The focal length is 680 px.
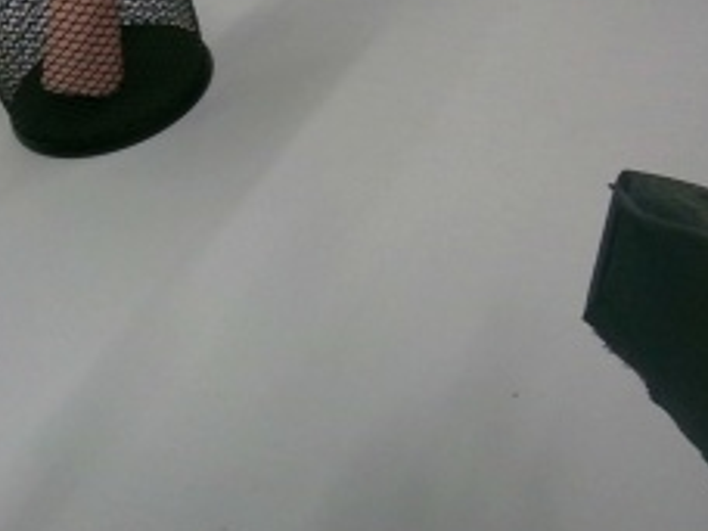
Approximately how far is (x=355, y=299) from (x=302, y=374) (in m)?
0.025

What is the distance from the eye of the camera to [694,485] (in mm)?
140

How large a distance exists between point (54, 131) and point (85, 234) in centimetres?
5.0

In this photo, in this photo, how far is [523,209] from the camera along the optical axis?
19.3 cm

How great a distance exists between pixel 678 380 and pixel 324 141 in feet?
0.503

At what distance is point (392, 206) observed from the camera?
198 millimetres

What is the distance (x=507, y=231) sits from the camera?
187 millimetres

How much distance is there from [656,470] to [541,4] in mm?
181

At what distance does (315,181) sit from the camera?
0.208m

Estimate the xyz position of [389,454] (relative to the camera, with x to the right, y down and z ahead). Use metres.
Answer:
(0.007, 0.040, 0.148)

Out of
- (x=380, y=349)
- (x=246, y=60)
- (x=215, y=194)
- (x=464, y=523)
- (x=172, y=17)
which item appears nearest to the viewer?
(x=464, y=523)

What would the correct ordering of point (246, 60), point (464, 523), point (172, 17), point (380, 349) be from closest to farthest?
point (464, 523)
point (380, 349)
point (172, 17)
point (246, 60)

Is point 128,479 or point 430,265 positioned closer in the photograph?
point 128,479

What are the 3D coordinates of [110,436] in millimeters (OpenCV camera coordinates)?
(-58, 41, 156)

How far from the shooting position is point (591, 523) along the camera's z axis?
0.137 metres

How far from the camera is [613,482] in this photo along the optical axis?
0.464 feet

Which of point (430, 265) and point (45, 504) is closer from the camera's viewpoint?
point (45, 504)

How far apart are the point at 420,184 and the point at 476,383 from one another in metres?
0.067

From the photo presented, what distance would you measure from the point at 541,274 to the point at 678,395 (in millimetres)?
93

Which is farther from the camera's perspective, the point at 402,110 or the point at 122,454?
the point at 402,110

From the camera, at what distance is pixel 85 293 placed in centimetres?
18.6

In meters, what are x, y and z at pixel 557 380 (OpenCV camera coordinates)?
(0.043, 0.024, 0.157)

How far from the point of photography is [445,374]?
0.160 m
